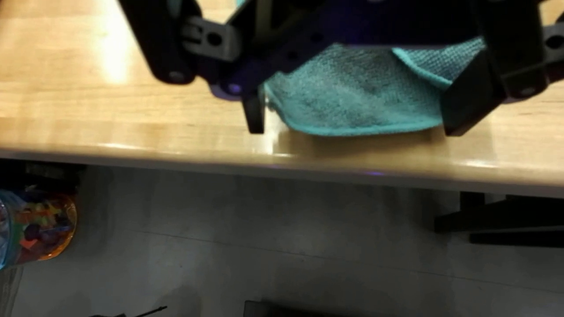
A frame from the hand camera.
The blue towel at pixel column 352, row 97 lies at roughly 15 cm from the camera.
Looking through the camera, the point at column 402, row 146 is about 17 cm away.
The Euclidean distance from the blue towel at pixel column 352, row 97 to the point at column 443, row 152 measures 6 cm.
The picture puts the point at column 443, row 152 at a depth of 17 cm.
